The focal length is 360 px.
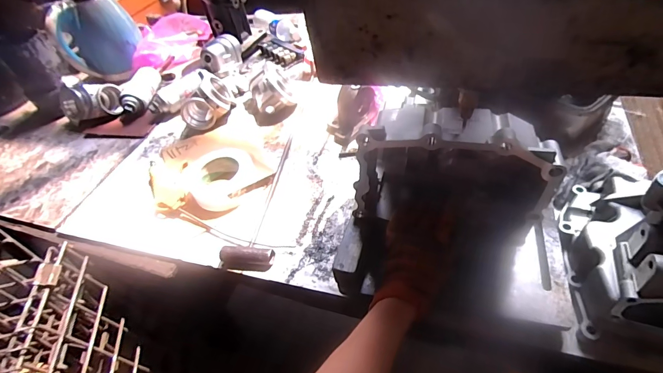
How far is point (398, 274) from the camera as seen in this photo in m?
0.45

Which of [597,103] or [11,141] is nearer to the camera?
[597,103]

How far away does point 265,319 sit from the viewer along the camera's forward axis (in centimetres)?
107.8

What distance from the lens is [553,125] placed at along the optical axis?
61.0 centimetres

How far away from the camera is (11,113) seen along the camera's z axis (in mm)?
966

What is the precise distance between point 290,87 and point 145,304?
22.39 inches

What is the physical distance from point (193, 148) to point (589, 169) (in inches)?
30.10

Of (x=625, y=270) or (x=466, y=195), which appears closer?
(x=625, y=270)

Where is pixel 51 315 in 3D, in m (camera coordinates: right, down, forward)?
(-0.420, 0.194, 0.584)

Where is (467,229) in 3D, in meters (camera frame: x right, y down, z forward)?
(0.197, 0.062, 0.514)

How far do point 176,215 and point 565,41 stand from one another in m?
0.64

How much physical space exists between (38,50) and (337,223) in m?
0.89

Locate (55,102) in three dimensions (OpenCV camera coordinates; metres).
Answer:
(-0.652, -0.199, 0.903)

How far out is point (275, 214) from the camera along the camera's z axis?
0.65m

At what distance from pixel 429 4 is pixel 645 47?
140mm

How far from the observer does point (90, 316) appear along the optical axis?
25.48 inches

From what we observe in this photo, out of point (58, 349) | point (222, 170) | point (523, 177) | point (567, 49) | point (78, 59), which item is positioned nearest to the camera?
point (567, 49)

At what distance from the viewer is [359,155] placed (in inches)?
17.33

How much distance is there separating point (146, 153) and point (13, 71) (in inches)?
23.53

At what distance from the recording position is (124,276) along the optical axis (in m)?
0.71

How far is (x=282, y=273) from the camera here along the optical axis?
568 millimetres

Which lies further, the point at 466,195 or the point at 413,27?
the point at 466,195

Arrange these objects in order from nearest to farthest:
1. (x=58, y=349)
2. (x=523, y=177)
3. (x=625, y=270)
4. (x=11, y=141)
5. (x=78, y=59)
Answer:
(x=625, y=270) < (x=523, y=177) < (x=58, y=349) < (x=11, y=141) < (x=78, y=59)
